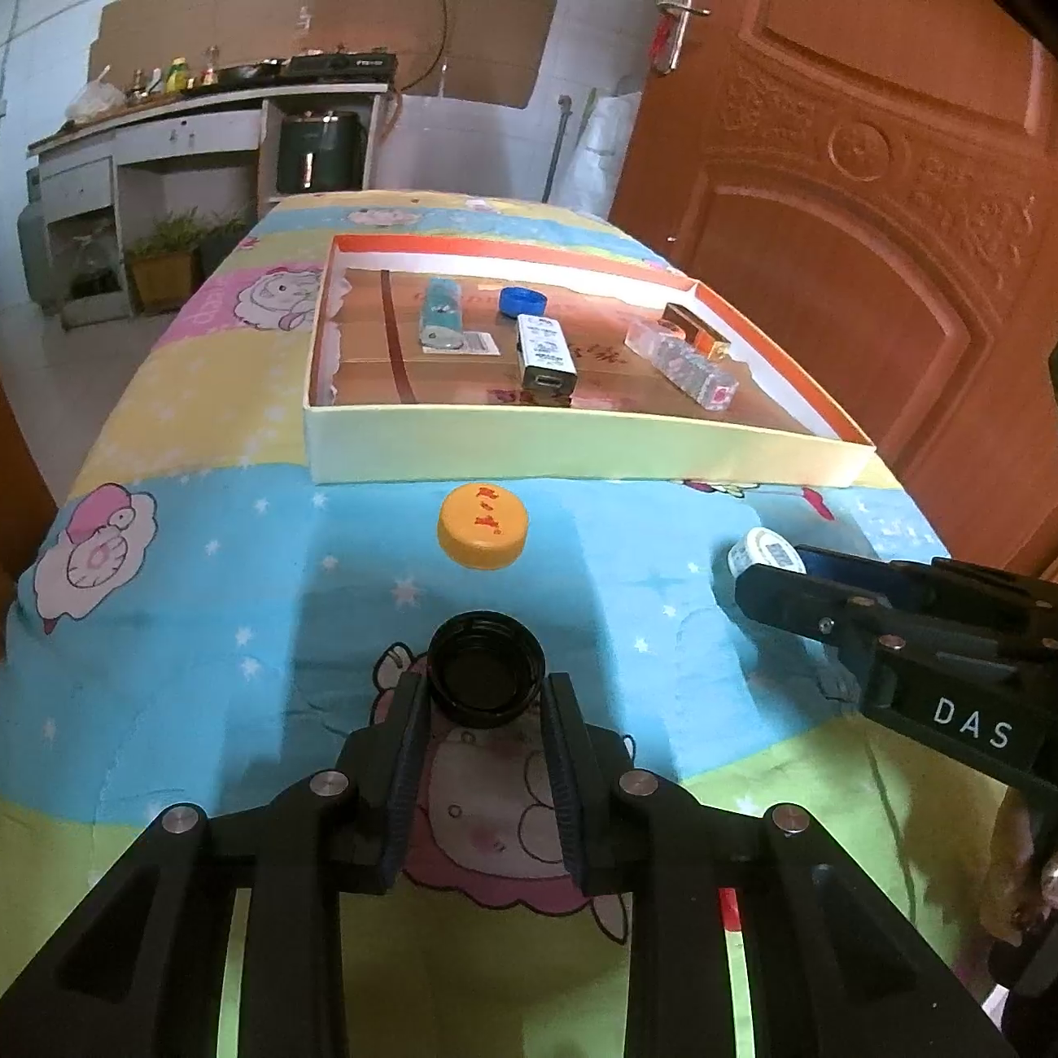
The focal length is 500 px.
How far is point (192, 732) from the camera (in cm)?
10.8
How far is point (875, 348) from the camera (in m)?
0.446
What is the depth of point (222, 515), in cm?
15.6
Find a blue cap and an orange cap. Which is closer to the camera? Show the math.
Blue cap: at (518, 299), depth ≈ 28.4 cm
Orange cap: at (481, 519), depth ≈ 16.0 cm
Compare the depths: 16.0 < 28.4
Answer: orange cap
